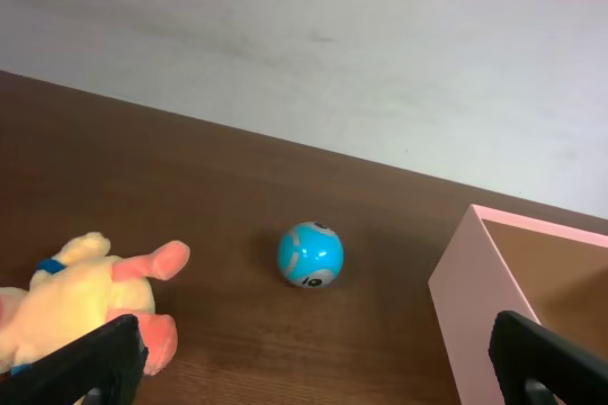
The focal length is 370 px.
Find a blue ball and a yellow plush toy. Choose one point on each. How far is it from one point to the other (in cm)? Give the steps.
Blue ball: pixel (310, 255), depth ≈ 31.0 cm
Yellow plush toy: pixel (66, 297), depth ≈ 21.9 cm
Gap in the image plane ≈ 14.5 cm
Depth gap = 31.0 - 21.9 = 9.1 cm
Straight-line distance = √(gap in the image plane² + depth gap²) = √(14.5² + 9.1²) = 17.1 cm
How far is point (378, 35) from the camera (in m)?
0.53
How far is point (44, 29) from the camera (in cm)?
54.7
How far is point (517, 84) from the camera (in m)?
0.56
